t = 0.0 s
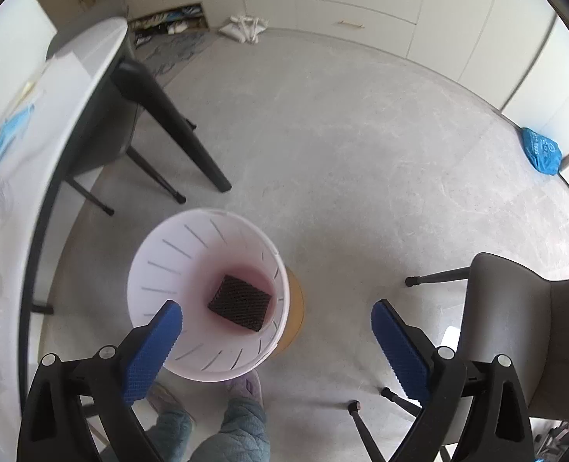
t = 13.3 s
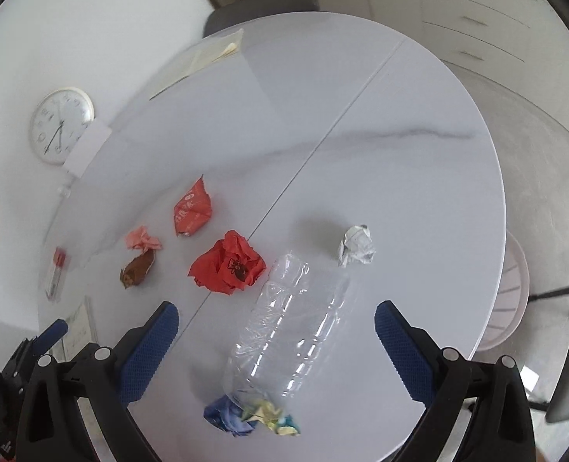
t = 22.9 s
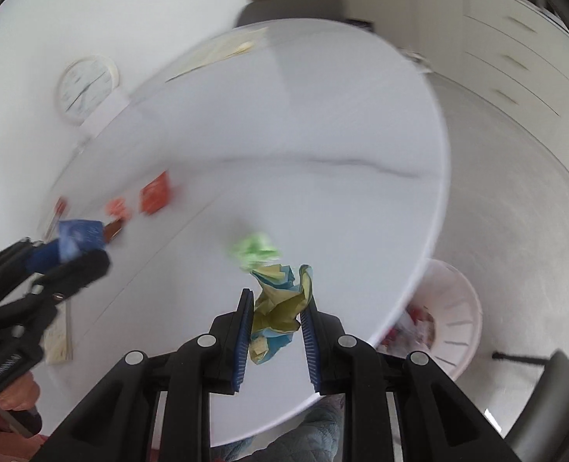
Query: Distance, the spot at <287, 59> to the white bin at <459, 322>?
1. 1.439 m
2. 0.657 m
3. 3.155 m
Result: 2
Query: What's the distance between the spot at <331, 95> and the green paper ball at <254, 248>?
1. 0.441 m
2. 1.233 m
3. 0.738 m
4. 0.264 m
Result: 4
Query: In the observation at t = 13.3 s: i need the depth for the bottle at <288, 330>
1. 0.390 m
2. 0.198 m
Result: 2
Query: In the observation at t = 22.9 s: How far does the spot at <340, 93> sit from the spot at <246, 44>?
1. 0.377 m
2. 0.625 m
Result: 1
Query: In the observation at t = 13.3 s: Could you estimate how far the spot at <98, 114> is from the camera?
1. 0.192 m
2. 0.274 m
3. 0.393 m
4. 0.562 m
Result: 4
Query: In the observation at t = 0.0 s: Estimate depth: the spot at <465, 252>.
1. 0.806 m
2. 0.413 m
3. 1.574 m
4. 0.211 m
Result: 1
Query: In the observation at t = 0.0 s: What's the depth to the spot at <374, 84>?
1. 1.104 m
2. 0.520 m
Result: 1
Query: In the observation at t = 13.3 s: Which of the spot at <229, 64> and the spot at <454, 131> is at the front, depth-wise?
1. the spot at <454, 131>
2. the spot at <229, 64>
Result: 1
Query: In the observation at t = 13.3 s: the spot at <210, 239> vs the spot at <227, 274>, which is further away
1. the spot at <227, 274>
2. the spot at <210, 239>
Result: 2
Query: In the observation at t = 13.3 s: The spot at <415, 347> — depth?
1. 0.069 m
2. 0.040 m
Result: 1
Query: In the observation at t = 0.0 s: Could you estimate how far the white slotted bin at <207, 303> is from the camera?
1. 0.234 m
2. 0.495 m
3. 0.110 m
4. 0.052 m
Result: 2
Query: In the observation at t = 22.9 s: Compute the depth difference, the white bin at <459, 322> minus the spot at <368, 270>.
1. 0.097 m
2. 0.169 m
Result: 2
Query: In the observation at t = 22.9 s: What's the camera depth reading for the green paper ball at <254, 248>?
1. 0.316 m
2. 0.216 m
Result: 2
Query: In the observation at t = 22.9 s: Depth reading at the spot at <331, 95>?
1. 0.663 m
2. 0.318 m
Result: 2
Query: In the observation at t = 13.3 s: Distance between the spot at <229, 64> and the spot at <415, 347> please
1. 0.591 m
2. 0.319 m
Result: 1
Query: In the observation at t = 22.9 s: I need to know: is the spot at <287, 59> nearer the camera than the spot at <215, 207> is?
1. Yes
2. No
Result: 2
